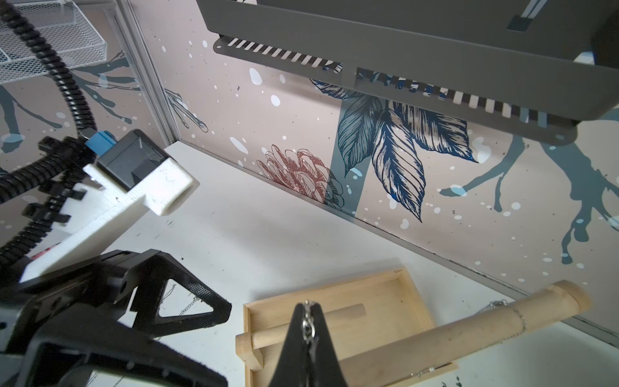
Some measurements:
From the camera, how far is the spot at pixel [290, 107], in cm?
approximately 47.5cm
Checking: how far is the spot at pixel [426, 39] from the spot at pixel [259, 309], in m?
approximately 0.405m
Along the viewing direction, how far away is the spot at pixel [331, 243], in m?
approximately 0.481m
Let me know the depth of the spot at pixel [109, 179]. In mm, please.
approximately 125mm
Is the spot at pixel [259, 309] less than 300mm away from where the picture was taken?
no
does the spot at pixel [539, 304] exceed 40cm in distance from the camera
no
